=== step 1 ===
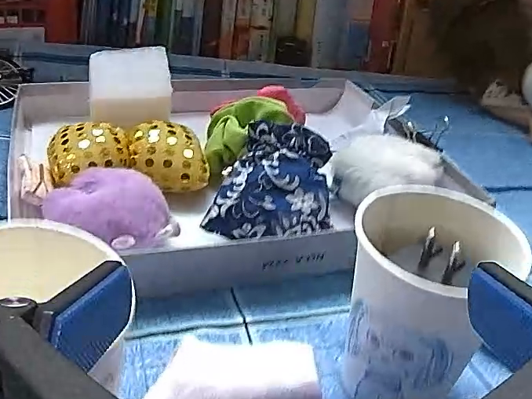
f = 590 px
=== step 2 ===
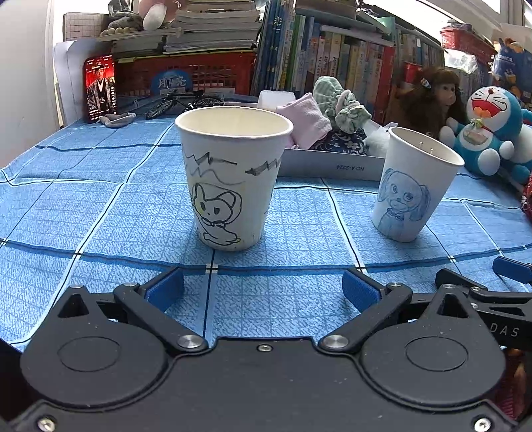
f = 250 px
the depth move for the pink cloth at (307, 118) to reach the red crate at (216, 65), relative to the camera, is farther
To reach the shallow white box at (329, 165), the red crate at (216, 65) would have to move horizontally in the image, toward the right.
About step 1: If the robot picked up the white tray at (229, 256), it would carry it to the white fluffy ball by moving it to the right in the frame.
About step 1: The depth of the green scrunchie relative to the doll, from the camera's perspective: closer.
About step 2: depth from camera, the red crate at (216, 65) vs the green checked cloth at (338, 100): farther
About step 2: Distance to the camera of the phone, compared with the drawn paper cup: farther.
